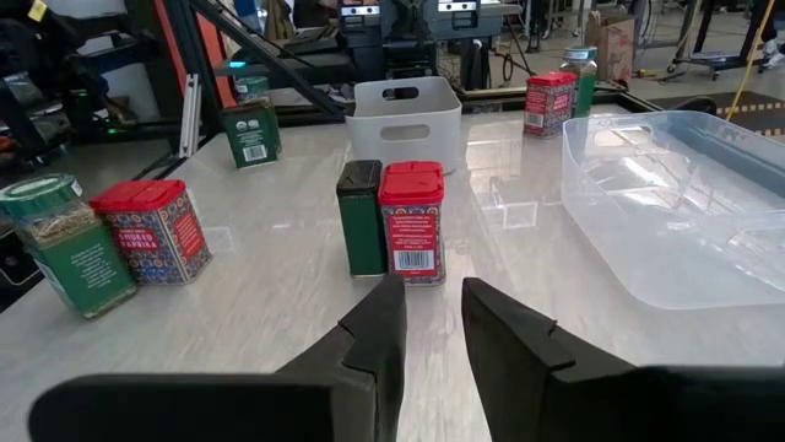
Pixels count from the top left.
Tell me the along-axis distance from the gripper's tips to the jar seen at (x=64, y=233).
16.0 cm
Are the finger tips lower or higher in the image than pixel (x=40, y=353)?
Higher
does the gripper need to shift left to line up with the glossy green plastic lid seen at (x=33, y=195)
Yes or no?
Yes
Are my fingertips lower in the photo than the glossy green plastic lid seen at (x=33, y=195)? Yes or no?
Yes
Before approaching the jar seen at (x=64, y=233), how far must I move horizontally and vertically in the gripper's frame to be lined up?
Left 24.6 cm, then down 4.8 cm
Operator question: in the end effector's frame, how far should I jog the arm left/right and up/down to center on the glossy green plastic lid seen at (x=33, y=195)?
Left 25.7 cm, then down 2.0 cm
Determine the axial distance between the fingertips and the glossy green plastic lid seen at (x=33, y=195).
15.9 cm
